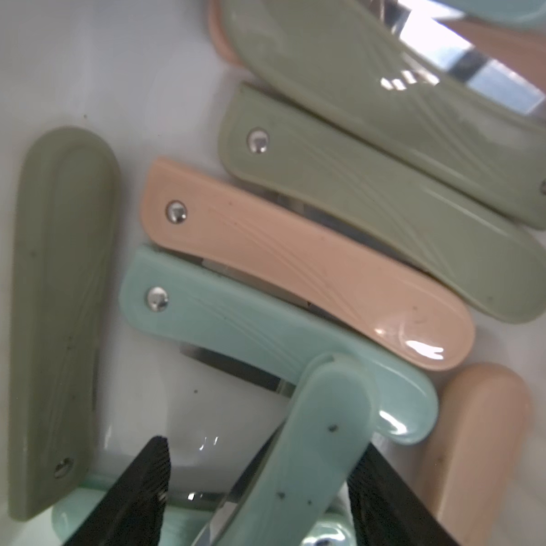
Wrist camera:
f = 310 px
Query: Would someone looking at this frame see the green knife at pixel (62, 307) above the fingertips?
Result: yes
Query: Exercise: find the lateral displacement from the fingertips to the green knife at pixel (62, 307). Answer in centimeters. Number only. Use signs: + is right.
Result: -4.8
